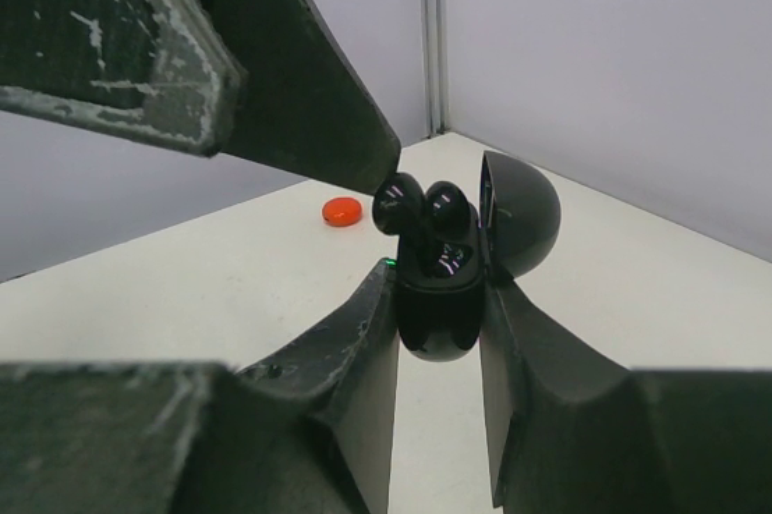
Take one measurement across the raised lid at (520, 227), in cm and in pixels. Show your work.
Physical size: about 2.7 cm
Edge pixels: (520, 162), (520, 276)
Size in the image = 276 - 162 = 114 px
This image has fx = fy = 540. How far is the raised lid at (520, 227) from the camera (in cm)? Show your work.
Distance = focal length * physical size / size in the image = 540 * 2.7 / 114 = 12.8 cm
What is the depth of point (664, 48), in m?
0.62
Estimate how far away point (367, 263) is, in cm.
59.3
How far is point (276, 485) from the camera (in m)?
0.05
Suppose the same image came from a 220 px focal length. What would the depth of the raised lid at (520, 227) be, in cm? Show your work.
Distance = focal length * physical size / size in the image = 220 * 2.7 / 114 = 5.2 cm
